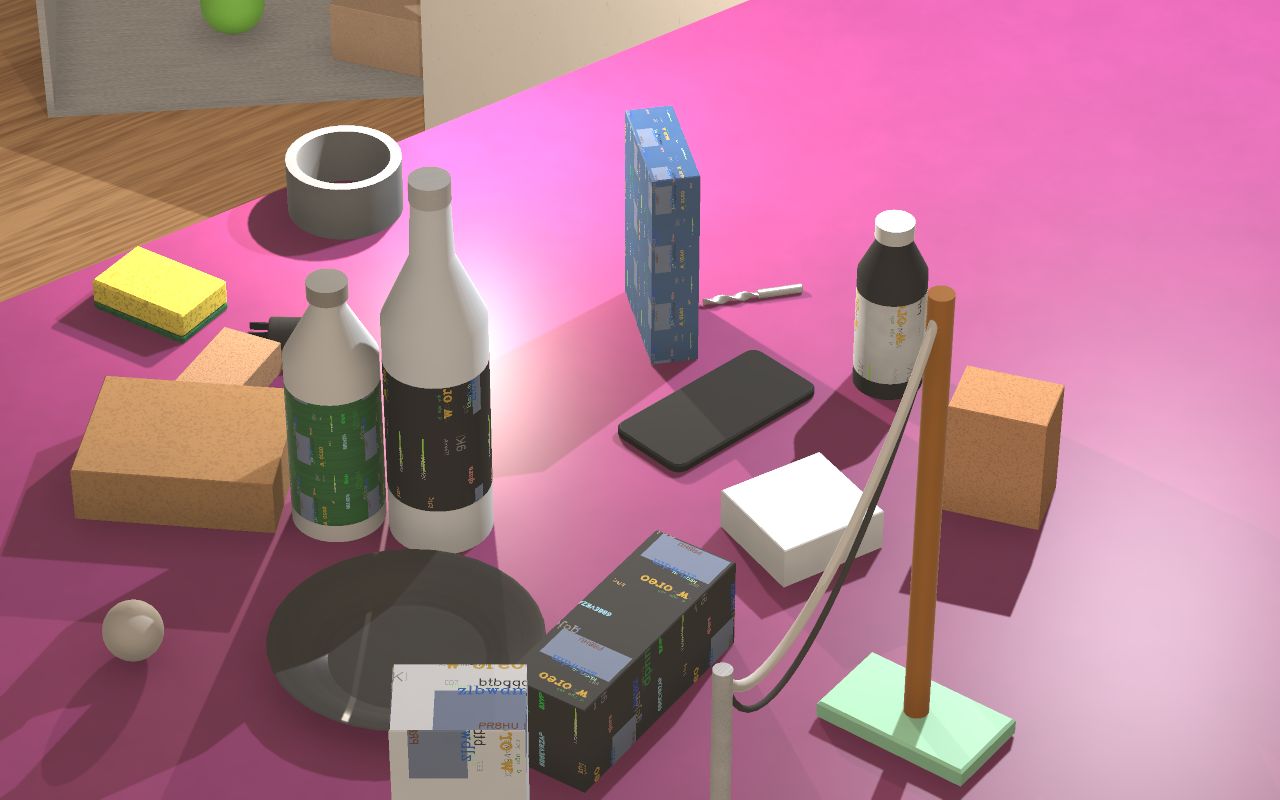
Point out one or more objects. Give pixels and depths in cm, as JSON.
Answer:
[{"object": "sponge", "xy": [160, 294], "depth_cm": 302.6}, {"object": "box", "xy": [626, 656], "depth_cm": 261.6}]

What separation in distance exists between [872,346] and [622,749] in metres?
0.447

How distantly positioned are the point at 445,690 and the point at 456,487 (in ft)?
1.235

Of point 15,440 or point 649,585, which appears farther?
point 15,440

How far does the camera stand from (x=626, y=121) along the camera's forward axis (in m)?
2.975

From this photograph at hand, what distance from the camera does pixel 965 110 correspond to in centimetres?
328.8

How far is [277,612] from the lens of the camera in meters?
2.732

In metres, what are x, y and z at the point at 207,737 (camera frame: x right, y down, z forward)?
(-0.295, 0.230, 2.660)

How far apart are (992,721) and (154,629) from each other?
22.86 inches

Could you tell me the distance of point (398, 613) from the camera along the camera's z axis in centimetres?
275.8

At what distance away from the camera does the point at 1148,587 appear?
2790 millimetres

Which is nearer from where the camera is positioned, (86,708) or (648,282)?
(86,708)

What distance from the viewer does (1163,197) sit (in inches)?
125.40

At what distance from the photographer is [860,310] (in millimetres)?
2933

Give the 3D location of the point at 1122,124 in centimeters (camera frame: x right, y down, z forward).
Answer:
(40.4, -23.1, 327.2)

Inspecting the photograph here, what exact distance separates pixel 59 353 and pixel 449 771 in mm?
730

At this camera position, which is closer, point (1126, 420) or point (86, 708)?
point (86, 708)

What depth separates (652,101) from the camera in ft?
10.820
